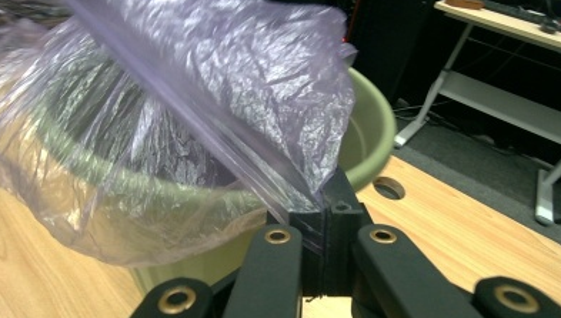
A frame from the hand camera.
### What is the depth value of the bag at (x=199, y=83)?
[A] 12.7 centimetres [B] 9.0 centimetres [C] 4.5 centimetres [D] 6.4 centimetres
A

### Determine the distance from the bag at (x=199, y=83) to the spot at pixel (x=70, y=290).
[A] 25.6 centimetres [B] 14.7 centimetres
A

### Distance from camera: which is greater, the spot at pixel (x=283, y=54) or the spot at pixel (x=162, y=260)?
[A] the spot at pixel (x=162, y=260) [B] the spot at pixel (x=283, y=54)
B

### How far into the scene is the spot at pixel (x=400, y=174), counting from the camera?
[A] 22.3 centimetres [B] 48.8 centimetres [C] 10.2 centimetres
B

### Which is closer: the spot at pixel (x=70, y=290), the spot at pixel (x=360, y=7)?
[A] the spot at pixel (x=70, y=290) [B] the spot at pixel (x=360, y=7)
A

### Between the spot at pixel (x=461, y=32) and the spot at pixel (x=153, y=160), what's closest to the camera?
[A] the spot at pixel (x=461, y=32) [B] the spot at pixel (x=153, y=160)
B

